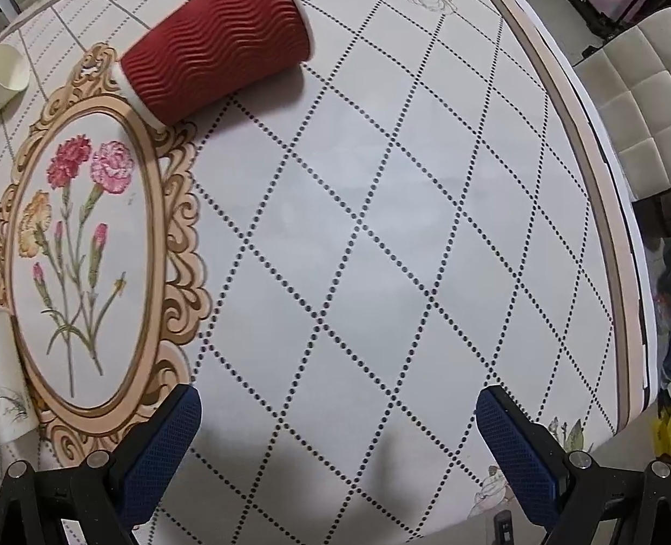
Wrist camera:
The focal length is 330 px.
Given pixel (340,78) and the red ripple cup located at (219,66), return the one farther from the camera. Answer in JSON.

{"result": "pixel (340,78)"}

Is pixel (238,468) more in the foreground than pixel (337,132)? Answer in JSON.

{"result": true}

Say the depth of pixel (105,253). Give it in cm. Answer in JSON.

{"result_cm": 18.8}

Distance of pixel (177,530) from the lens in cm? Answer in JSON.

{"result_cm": 16.5}

